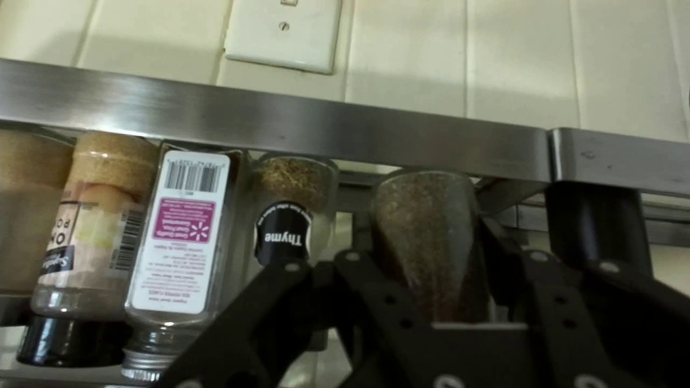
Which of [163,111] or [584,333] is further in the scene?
[163,111]

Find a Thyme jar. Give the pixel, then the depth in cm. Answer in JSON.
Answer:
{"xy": [290, 215], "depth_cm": 17.8}

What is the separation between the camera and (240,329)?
0.302 feet

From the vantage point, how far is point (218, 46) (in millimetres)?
256

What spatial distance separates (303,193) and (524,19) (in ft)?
0.74

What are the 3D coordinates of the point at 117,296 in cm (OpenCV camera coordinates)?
(-10.2, 4.4, 17.4)

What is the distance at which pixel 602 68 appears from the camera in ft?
0.95

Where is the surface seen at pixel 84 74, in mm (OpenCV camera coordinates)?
(-102, -47, 152)

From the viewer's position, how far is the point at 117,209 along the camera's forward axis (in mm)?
179

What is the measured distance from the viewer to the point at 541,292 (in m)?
0.10

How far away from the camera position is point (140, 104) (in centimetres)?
15.2

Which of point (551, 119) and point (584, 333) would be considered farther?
point (551, 119)

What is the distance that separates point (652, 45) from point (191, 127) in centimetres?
34.6

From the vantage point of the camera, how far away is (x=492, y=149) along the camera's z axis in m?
0.16

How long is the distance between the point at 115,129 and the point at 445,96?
0.20m

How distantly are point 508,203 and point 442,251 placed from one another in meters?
0.08

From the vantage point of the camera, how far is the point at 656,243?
25.2 cm

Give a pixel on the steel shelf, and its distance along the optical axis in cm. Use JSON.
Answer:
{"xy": [269, 123], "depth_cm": 15.6}

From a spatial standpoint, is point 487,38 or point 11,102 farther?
point 487,38
